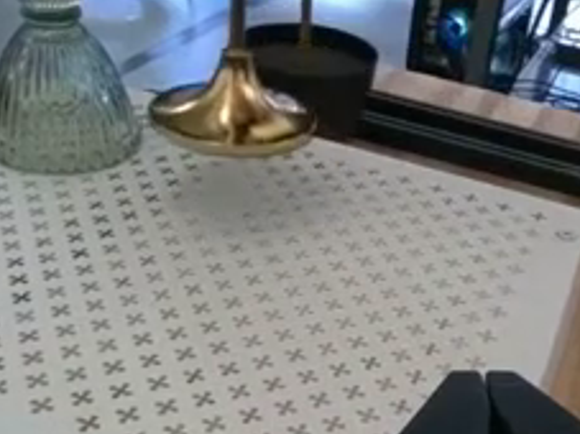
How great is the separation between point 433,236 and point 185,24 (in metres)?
3.459

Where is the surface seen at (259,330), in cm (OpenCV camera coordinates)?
(-1.0, 4.0, 29.2)

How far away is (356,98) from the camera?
27.39 inches

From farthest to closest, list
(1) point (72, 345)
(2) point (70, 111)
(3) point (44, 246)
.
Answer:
(2) point (70, 111) → (3) point (44, 246) → (1) point (72, 345)

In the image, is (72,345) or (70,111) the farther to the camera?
(70,111)

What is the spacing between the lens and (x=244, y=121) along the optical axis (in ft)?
1.188

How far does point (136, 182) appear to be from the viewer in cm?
37.9

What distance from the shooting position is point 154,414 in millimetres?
254

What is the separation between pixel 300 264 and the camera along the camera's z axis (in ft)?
1.077

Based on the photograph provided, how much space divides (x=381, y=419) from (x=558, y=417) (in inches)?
6.86

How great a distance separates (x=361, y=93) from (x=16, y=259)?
42.6 cm

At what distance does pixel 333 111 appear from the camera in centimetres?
68.4

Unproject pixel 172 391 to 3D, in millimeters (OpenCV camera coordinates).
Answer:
(-36, 55, 263)

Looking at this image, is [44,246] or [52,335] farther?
[44,246]

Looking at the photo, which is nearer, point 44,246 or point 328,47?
point 44,246

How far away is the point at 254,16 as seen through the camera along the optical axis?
366.5 centimetres

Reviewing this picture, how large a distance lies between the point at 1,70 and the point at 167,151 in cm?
7.8

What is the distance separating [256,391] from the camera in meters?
0.264

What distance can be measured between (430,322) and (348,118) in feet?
1.381

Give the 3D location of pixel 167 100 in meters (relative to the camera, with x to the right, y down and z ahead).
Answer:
(-0.052, -0.050, 0.377)

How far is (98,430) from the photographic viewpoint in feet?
0.813

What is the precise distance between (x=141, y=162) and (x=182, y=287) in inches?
4.03

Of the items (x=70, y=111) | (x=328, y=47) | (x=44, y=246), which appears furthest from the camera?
(x=328, y=47)
